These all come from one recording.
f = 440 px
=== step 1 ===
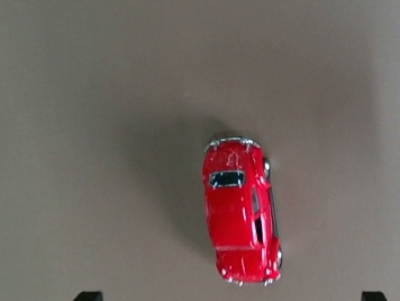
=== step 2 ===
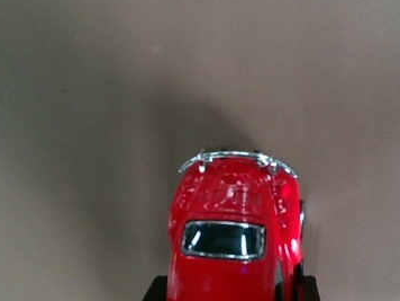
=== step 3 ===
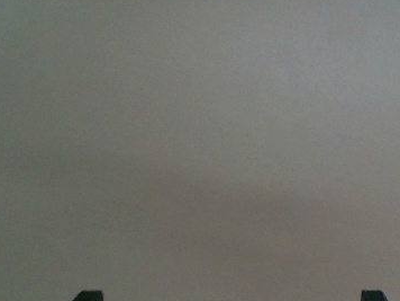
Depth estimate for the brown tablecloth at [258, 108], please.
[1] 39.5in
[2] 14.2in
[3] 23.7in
[3] 23.7in

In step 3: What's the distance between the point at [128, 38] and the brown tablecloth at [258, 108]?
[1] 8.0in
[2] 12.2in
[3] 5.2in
[1] 8.0in

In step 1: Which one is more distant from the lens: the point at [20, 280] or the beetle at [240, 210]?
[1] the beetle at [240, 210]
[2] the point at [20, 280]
[2] the point at [20, 280]

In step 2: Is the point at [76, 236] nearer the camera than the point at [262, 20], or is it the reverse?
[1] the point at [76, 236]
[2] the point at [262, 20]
[2] the point at [262, 20]

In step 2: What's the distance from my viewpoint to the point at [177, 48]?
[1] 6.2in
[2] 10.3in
[1] 6.2in

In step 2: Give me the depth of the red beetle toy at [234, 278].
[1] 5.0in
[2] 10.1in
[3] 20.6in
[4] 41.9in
[1] 5.0in

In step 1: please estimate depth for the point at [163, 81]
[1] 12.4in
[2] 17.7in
[1] 12.4in

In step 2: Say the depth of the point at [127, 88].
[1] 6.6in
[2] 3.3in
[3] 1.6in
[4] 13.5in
[1] 6.6in

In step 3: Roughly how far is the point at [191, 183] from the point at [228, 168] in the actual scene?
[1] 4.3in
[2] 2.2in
[2] 2.2in

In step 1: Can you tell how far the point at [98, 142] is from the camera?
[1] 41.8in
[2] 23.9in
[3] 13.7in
[3] 13.7in

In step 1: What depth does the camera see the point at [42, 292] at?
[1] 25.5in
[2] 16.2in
[2] 16.2in

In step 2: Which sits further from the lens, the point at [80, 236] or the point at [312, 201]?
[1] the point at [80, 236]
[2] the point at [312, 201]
[1] the point at [80, 236]

